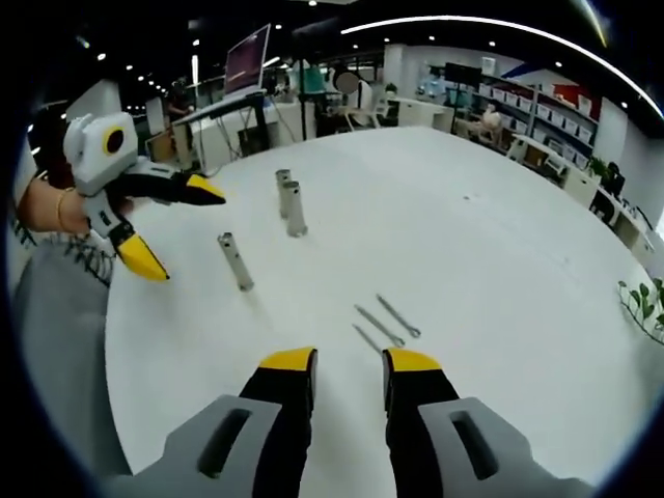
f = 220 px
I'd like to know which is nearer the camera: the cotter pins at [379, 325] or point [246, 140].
cotter pins at [379, 325]

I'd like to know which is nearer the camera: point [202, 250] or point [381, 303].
point [381, 303]

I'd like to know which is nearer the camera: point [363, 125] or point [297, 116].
point [297, 116]

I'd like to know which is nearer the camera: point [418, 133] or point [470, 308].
point [470, 308]

